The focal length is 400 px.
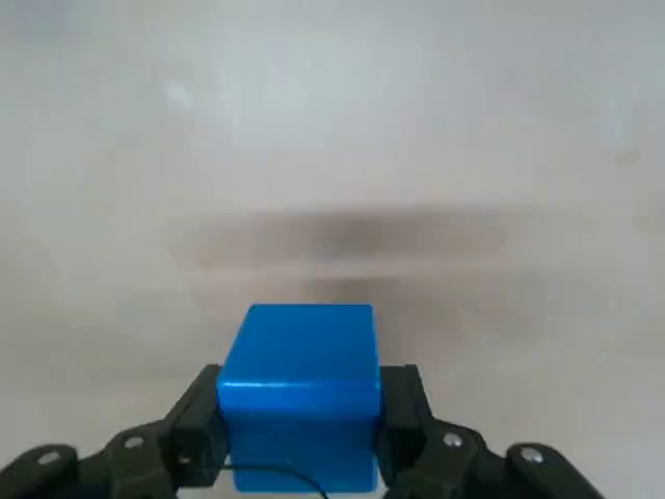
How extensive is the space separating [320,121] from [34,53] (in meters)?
0.170

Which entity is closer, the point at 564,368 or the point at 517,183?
the point at 517,183

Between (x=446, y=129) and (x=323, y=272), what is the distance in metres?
0.116

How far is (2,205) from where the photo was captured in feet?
0.832

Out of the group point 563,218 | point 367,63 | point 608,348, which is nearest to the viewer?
point 367,63

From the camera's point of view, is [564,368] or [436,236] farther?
[564,368]

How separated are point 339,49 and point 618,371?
0.928ft

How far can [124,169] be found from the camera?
9.74 inches

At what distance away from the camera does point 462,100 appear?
0.772 ft

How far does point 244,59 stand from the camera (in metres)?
0.231

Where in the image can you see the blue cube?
(298, 348)

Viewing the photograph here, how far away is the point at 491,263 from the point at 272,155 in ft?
0.508

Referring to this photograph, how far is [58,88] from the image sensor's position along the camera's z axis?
236 mm

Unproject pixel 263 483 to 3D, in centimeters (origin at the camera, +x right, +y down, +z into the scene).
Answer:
(-2.3, 7.4, 12.8)

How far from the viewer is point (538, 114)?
9.32 inches

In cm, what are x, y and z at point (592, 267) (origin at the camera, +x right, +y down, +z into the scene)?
(16.7, 0.9, 25.9)

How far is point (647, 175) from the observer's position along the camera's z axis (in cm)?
24.4

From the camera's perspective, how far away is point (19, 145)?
244 millimetres
